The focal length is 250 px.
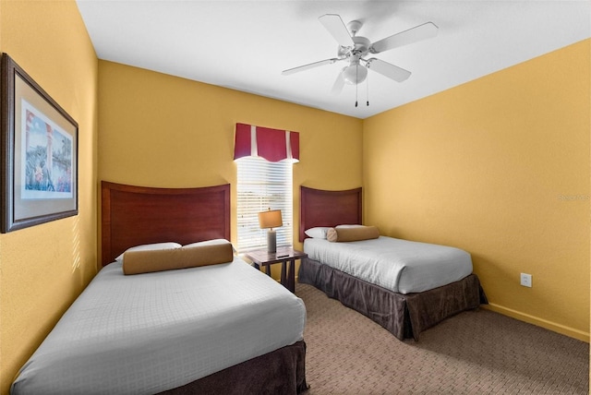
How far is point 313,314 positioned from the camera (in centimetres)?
260

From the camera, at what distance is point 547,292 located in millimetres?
2328

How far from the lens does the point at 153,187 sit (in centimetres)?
263

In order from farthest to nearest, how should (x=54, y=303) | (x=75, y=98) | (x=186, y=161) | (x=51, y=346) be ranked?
(x=186, y=161), (x=75, y=98), (x=54, y=303), (x=51, y=346)

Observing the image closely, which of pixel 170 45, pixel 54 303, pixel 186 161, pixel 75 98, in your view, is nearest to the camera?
pixel 54 303

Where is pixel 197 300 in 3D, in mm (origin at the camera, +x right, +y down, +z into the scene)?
(-561, 588, 1445)

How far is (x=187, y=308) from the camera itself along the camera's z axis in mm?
1337

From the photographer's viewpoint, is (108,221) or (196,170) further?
(196,170)

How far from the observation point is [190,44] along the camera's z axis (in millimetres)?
2191

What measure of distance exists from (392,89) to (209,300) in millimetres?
3047

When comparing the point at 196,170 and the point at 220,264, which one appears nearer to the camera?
the point at 220,264

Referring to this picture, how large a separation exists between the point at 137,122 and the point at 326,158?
246 cm

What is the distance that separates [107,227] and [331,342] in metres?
2.31

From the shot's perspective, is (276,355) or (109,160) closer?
(276,355)

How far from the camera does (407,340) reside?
7.06 ft

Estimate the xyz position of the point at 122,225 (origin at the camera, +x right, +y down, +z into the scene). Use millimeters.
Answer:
(-1694, 276, 2477)

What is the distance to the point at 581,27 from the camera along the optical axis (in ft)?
6.42

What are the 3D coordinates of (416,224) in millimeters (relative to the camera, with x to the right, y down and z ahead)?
(1655, 371, 3449)

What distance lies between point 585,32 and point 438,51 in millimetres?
1068

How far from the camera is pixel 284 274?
293 centimetres

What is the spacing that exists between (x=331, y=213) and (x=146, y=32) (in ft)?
9.86

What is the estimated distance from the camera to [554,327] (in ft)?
7.47

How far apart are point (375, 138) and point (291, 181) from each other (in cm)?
158
